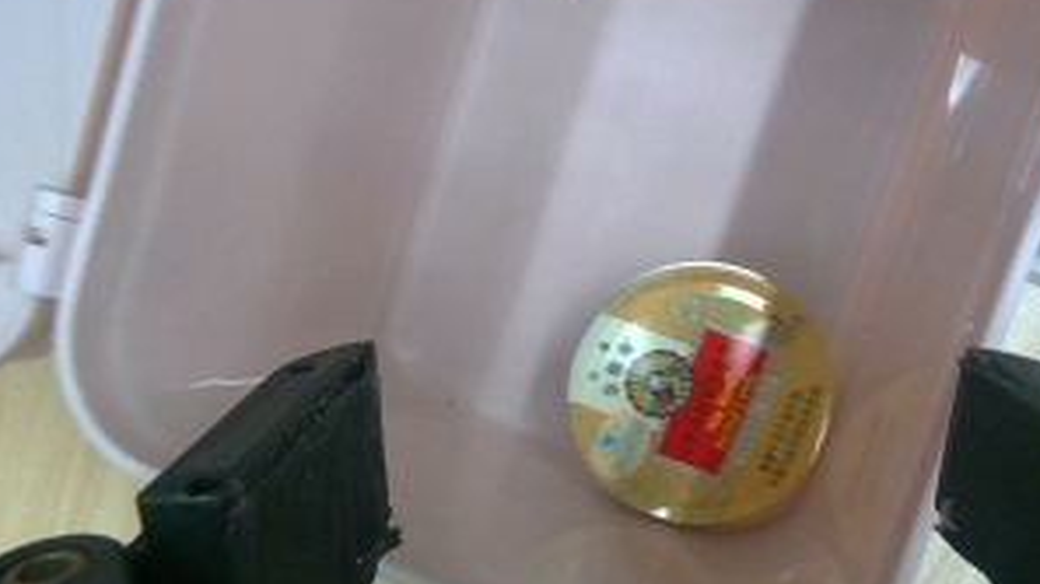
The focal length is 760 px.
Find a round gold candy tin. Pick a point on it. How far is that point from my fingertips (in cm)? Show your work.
Where the fingertips would meet: at (660, 418), depth ≈ 11.4 cm
Round gold candy tin: at (702, 372), depth ≈ 22.9 cm
Forward = object depth − fingertip depth = 22.9 − 11.4 = 11.5 cm
Right of the fingertips ≈ 2.2 cm
Down from the fingertips ≈ -0.6 cm
Straight-line distance = √(forward² + right² + down²) = √(11.5² + 2.2² + (-0.6)²) = 11.7 cm
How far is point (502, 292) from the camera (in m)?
0.25
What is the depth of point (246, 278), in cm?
17.9
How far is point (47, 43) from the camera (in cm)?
17.8
